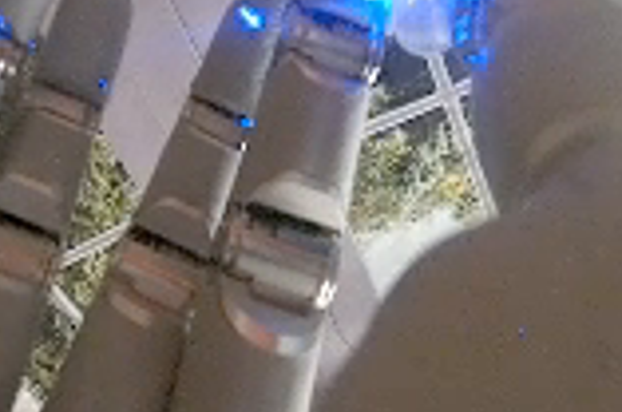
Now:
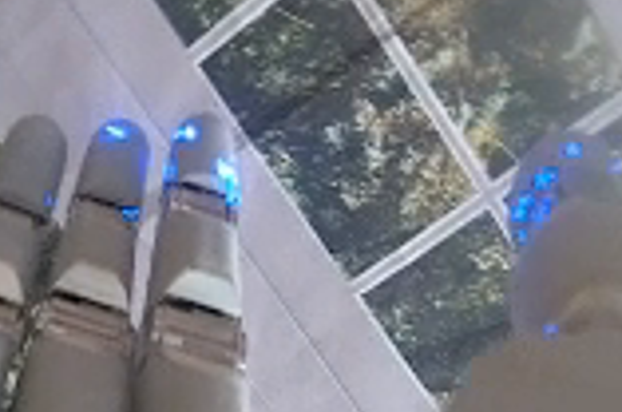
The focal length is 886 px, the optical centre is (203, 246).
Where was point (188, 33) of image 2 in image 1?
out of view
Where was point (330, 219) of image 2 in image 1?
out of view
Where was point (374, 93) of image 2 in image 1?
out of view
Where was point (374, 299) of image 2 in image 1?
out of view
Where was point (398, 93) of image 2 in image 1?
out of view
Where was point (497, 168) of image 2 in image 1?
out of view
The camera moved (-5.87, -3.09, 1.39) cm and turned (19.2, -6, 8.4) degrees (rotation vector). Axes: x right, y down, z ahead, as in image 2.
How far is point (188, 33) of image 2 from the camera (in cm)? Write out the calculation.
Same point in image 1: out of view, so can't triangulate
Depth ≈ 61.2 cm
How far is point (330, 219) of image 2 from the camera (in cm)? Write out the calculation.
Same point in image 1: out of view, so can't triangulate
Depth ≈ 64.0 cm
